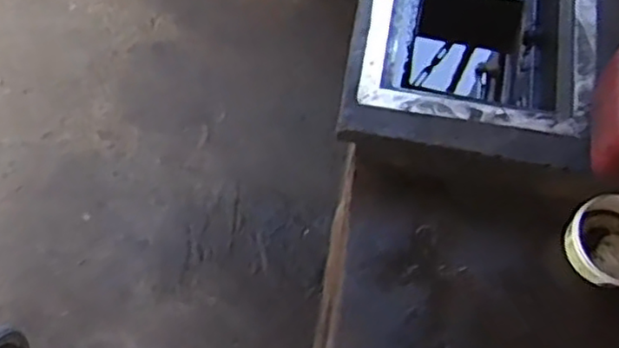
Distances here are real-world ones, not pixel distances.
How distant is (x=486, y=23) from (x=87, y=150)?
1717 mm

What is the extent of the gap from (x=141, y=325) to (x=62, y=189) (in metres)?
0.792

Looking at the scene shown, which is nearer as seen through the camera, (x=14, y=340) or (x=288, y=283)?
(x=14, y=340)

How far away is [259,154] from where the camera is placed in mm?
2711

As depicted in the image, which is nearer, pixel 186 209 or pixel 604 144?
pixel 604 144

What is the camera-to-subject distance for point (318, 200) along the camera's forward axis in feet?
8.642

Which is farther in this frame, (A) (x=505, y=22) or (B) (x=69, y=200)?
(B) (x=69, y=200)

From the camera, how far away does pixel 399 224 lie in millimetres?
1639

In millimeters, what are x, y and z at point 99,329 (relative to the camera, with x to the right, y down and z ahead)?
(-757, 559, 2356)

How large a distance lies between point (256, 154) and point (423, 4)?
3.081ft

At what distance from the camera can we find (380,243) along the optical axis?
1.615 meters

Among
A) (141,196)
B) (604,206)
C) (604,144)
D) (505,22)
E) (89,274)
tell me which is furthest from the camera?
(141,196)

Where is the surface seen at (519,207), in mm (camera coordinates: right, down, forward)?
(504, 81, 1651)

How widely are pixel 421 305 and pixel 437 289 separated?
0.192 ft

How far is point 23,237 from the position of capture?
7.722ft

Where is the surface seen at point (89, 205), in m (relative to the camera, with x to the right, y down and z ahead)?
(-0.945, 0.135, 2.801)

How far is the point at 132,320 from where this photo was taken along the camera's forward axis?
93.12 inches

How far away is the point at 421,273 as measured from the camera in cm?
160.5

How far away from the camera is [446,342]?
5.032 feet

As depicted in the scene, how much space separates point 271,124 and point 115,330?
99.1 centimetres

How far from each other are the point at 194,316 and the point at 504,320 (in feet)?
3.929

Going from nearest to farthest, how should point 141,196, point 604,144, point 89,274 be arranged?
point 604,144
point 89,274
point 141,196

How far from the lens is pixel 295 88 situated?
274.4 cm
